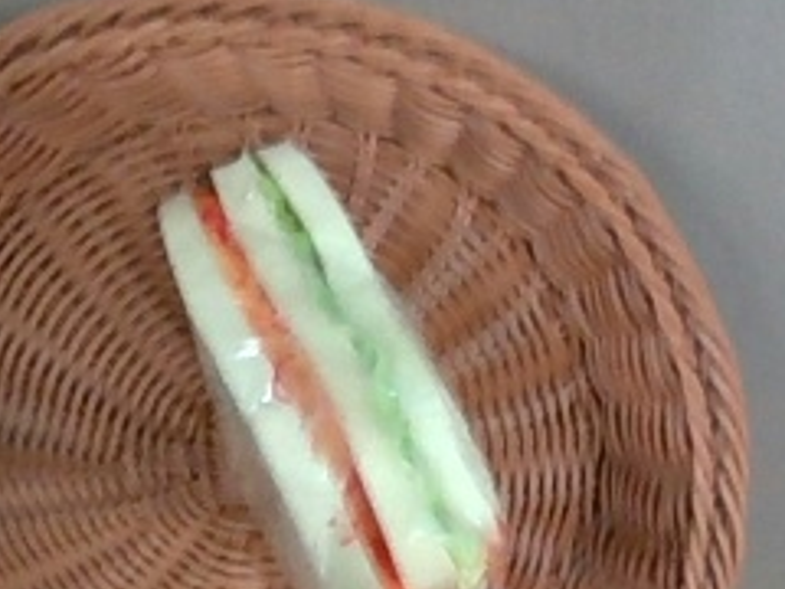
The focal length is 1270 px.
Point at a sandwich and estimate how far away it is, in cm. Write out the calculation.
Position in the image: (354, 433)
Endpoints: (243, 445), (430, 358)
Size in pixels = √((430 − 243)² + (445 − 358)²) = 206 px
Actual size ≈ 5.2 cm
Depth = focal length × actual size ÷ size in pixels = 1270 × 5.2 ÷ 206 = 32.1 cm
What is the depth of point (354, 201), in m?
0.383
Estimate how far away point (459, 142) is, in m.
0.361
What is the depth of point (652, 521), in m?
0.384
